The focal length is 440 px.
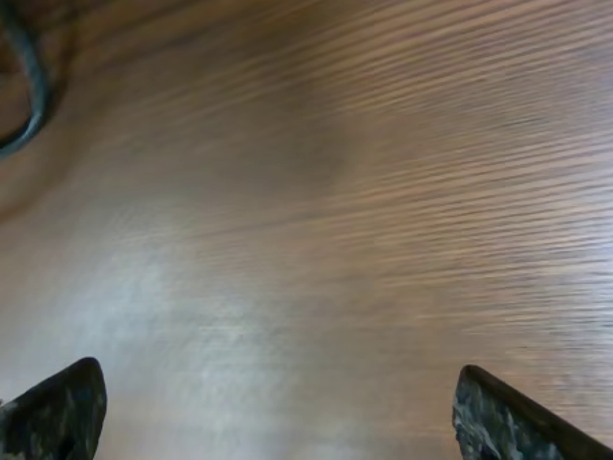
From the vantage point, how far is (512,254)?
0.467 ft

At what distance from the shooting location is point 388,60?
12.6cm

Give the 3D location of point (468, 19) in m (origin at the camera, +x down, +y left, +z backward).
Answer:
(-0.055, -0.042, -0.116)

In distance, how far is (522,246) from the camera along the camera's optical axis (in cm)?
14.0

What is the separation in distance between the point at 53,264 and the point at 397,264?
16.5 centimetres

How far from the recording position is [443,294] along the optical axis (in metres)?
0.156

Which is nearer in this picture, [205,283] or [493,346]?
[493,346]

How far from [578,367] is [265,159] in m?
0.128

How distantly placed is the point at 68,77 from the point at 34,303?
133mm

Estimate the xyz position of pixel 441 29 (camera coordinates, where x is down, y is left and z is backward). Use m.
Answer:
(-0.053, -0.036, -0.119)

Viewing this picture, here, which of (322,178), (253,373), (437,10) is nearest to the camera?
(437,10)

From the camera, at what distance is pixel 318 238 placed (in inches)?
6.28

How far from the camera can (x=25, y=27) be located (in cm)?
15.5

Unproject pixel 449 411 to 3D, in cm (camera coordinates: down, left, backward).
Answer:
(7.3, -5.7, -17.9)

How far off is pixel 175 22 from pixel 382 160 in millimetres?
79

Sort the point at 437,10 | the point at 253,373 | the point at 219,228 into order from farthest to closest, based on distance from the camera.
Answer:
the point at 253,373
the point at 219,228
the point at 437,10

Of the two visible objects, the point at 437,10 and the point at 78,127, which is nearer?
the point at 437,10

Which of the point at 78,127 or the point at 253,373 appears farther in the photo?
the point at 253,373

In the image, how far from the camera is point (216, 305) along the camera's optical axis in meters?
0.190

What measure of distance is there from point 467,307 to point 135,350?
16.1cm

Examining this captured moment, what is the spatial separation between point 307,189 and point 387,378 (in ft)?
0.282

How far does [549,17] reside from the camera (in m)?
0.112

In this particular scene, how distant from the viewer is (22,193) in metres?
0.194
